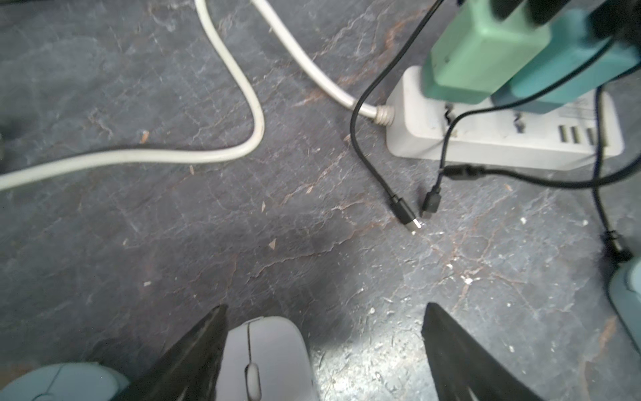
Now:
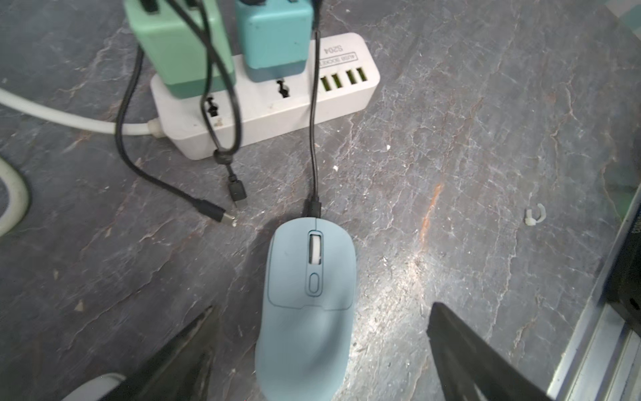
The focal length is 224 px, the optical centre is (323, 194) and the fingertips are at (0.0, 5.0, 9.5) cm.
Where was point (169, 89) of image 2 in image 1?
[422, 86]
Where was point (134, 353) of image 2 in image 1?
[301, 309]
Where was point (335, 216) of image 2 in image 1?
[511, 271]
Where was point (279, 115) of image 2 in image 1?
[507, 147]
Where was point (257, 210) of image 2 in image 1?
[437, 228]
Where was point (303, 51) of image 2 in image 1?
[574, 96]
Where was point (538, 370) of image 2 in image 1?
out of view
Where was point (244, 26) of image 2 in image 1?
[555, 56]
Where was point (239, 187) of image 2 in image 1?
[437, 201]
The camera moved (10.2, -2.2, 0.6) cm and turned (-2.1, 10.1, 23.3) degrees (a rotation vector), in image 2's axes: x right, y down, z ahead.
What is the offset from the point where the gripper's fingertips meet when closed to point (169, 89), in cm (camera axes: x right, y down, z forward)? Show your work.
Same point in image 1: (422, 86)
Lens distortion: small
Corrected for the turn = (422, 86) rotated by (2.1, -10.1, -23.3) degrees = (330, 59)
Shift in x = 330 - 169 = 161 px
Pixels from centre = 330 - 323 = 7 px
Depth = (focal length · move right - pixels from centre · move ahead) / shift = (224 · 10.2 - 7 · 0.6) / 161 = (2284.8 - 4.2) / 161 = 2280.6 / 161 = 14.2 cm
Right of the camera ≈ -9.8 cm
Down from the camera ≈ -6.2 cm
Offset = (right, down, depth) - fingertips = (-9.8, -6.2, 14.2) - (0.0, 5.0, 9.5) = (-9.8, -11.2, 4.7) cm
Between the fingers? no
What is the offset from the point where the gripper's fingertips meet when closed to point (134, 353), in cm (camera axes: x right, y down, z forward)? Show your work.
Same point in image 1: (301, 309)
Lens distortion: small
Corrected for the turn = (301, 309) rotated by (2.1, -10.1, -23.3) degrees = (308, 308)
Shift in x = 308 - 134 = 174 px
Pixels from centre = 308 - 323 = -15 px
Depth = (focal length · move right - pixels from centre · move ahead) / shift = (224 · 10.2 - (-15) · 0.6) / 174 = (2284.8 - (-9)) / 174 = 2293.8 / 174 = 13.2 cm
Right of the camera ≈ -11.2 cm
Down from the camera ≈ 8.8 cm
Offset = (right, down, depth) - fingertips = (-11.2, 8.8, 13.2) - (0.0, 5.0, 9.5) = (-11.2, 3.8, 3.7) cm
Between the fingers? no
